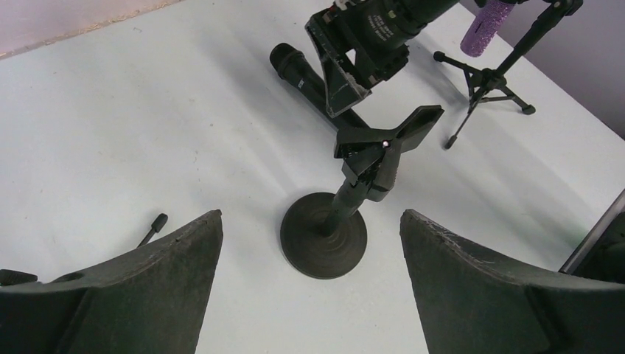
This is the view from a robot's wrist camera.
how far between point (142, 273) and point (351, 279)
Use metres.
Approximately 0.336 m.

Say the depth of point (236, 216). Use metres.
Approximately 0.400 m.

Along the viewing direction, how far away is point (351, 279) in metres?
Approximately 0.388 m.

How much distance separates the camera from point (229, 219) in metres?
Approximately 0.397 m.

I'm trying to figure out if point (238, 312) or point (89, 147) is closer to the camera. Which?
Point (238, 312).

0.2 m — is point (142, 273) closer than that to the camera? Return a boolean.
True

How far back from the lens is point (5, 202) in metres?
Approximately 0.366 m.

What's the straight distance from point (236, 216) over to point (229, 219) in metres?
Approximately 0.010 m.

